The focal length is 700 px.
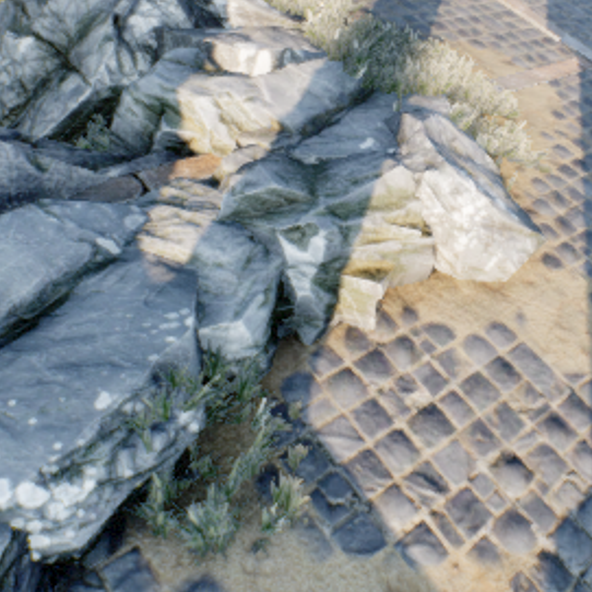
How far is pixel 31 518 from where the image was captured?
3522 mm

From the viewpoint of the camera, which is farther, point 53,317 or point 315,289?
point 315,289

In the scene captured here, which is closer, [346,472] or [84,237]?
[346,472]

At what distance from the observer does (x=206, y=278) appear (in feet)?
15.1

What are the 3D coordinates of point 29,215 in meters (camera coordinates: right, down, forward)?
(-1.61, -0.55, 4.69)

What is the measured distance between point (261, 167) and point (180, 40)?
93.4 inches

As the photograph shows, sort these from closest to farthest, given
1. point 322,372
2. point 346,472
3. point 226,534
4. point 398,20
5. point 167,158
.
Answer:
point 226,534 < point 346,472 < point 322,372 < point 167,158 < point 398,20

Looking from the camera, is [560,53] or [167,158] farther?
[560,53]

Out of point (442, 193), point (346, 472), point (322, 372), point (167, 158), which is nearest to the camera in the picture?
point (346, 472)

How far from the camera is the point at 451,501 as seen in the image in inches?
166

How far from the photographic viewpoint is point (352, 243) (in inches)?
189

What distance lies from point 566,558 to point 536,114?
4776 mm

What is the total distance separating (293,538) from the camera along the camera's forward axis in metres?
3.96

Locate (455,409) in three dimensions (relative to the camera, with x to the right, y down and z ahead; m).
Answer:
(1.03, 0.69, 4.59)

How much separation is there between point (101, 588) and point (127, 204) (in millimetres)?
2331

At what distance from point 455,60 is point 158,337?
4832 mm

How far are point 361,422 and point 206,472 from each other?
936mm

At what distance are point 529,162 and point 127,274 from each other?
13.0 feet

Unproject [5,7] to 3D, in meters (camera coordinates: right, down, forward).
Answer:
(-3.43, -3.48, 8.53)

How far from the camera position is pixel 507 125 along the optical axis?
259 inches

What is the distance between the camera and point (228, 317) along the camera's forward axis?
441 centimetres

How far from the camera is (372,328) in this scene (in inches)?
192

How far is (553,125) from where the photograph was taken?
7152 millimetres
